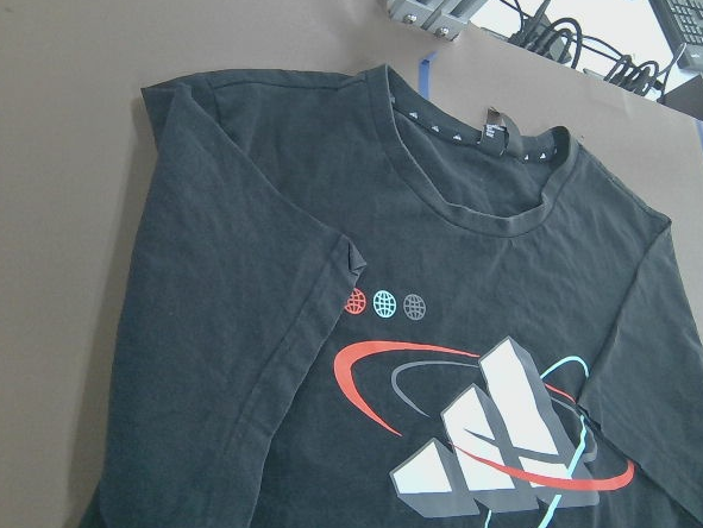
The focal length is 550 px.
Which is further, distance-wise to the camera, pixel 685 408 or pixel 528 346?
pixel 685 408

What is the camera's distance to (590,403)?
1.362 feet

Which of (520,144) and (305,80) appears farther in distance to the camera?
(520,144)

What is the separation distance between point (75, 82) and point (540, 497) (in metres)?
0.39

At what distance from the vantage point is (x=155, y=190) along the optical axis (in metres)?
0.29

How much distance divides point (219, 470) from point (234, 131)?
0.20 meters

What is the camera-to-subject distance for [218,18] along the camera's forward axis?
36.4cm

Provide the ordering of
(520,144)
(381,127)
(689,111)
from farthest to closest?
(689,111), (520,144), (381,127)

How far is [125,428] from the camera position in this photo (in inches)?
10.12

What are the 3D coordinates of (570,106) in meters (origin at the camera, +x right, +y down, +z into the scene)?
(0.210, -0.151, 0.531)

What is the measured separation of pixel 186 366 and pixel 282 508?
3.52 inches

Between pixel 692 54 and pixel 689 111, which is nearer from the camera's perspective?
pixel 689 111

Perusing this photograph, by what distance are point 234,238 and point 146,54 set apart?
0.414ft

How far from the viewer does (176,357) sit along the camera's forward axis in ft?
0.93

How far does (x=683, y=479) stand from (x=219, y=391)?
0.37 metres

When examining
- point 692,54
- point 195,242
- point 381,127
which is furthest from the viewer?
point 692,54

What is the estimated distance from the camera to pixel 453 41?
472mm

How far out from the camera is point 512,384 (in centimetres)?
38.9

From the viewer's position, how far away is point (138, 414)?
0.26 m

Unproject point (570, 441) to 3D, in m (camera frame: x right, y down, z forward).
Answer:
(0.157, 0.128, 0.399)

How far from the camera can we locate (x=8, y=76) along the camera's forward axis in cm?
28.8

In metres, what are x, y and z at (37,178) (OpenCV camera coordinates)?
(-0.160, -0.043, 0.281)

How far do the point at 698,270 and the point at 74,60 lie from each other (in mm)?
573
